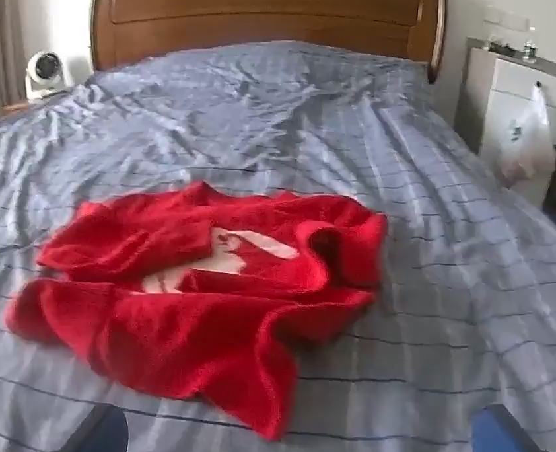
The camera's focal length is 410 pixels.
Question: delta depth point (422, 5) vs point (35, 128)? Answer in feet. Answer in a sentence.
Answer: It's 1.5 feet farther away.

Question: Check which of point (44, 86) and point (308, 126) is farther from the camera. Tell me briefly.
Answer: Probably point (44, 86).

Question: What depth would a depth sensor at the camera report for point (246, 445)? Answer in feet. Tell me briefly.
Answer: 0.9 feet or so.

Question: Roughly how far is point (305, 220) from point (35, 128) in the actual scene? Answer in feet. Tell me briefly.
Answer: approx 4.0 feet

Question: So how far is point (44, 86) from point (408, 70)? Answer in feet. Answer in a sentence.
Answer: I get 6.5 feet.

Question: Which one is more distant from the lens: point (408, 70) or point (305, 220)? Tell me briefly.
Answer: point (408, 70)

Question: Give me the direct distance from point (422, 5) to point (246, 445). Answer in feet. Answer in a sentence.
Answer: I'd say 6.7 feet.

